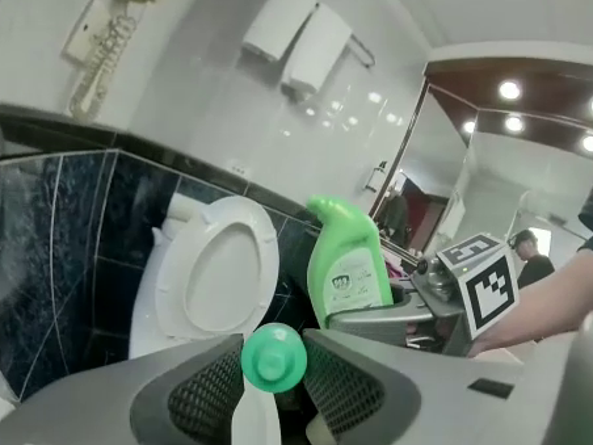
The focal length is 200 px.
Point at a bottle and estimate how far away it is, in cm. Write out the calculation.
Pixel: (347, 267)
Opposite edges: (308, 264), (381, 248)
Span in the image = sqrt((381 - 308)^2 + (264 - 248)^2) = 75 px
Real span: about 7.3 cm
Distance = focal length * real span / span in the image = 200 * 7.3 / 75 = 19.5 cm
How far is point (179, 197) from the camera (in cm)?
62.1
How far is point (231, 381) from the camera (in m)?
0.09
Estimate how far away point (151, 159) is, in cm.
58.5
